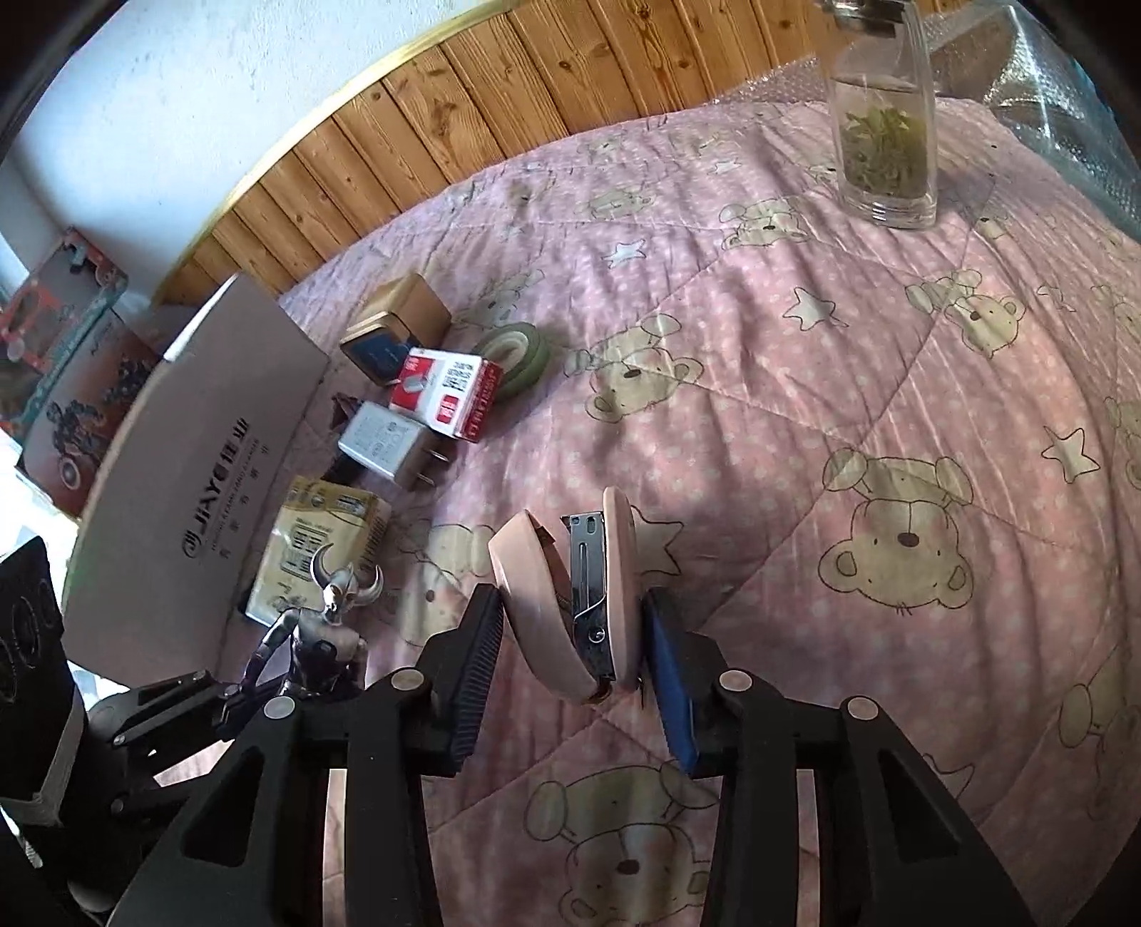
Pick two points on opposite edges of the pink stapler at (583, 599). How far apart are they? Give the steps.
Real size ≈ 3.6 cm
Opposite edges: (508, 620), (638, 585)
Size in pixels = sqrt((638 - 508)^2 + (620 - 585)^2) = 135 px
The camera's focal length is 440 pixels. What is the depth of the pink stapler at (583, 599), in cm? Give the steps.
Distance = focal length * real size / size in pixels = 440 * 3.6 / 135 = 11.7 cm
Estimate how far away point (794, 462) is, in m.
0.14
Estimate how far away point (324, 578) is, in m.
0.16
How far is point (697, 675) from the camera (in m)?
0.08
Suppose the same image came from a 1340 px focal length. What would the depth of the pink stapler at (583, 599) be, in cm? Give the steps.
Distance = focal length * real size / size in pixels = 1340 * 3.6 / 135 = 35.7 cm
